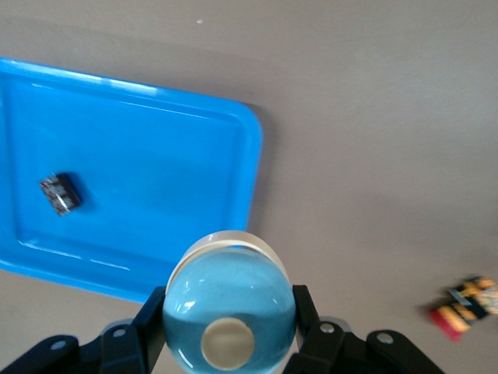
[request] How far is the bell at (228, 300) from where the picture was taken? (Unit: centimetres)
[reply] approx. 11.6 cm
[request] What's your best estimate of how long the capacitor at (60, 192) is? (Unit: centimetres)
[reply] approx. 4.5 cm
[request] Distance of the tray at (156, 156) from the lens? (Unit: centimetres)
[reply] approx. 34.7 cm
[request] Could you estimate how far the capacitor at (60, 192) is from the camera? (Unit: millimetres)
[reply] approx. 347 mm
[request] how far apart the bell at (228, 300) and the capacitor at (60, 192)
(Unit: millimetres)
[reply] approx. 316 mm
